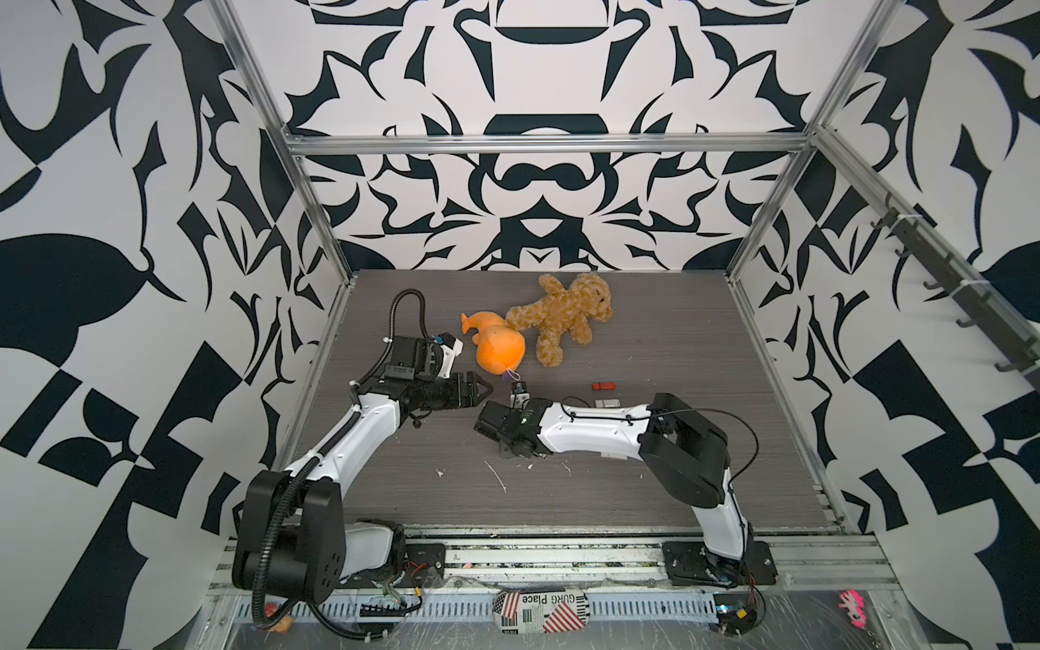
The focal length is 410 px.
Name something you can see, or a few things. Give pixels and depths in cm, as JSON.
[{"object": "brown teddy bear", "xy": [572, 307], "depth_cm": 106.1}]
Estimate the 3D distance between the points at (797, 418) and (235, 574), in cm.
112.2
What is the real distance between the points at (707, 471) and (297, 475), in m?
0.471
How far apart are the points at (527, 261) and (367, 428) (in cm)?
79.4
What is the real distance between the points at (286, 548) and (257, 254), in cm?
66.1
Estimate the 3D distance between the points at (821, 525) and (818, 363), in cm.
34.0
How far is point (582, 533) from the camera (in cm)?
80.7
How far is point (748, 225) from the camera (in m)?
1.147
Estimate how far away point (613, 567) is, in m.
0.762
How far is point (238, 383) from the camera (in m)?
0.823
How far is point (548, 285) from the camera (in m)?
1.052
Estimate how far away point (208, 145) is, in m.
0.731
